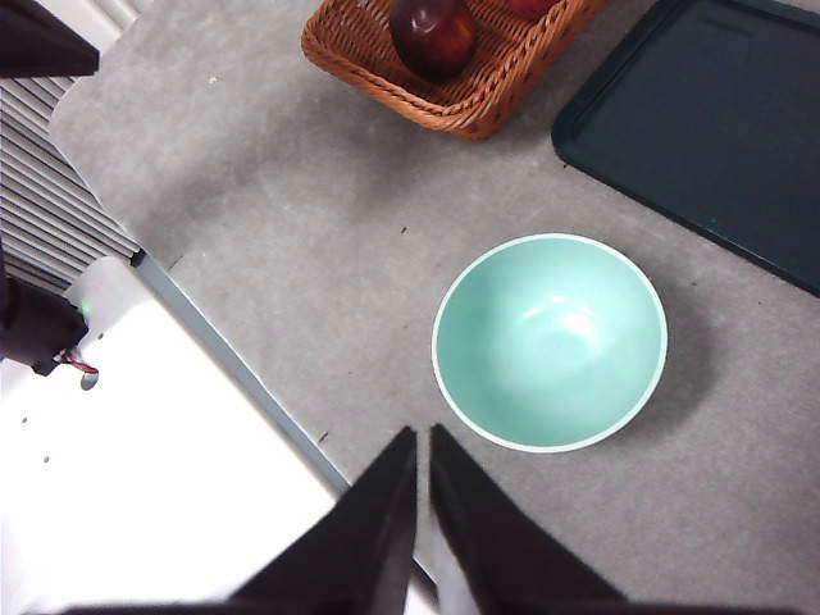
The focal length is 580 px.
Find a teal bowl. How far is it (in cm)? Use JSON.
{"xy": [551, 327], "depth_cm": 35.0}
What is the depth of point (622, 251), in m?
0.362
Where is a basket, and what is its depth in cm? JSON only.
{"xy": [346, 37], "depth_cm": 47.1}
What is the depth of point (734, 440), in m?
0.300
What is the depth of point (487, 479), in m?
0.096
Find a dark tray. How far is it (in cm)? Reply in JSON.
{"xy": [696, 121], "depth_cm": 37.2}
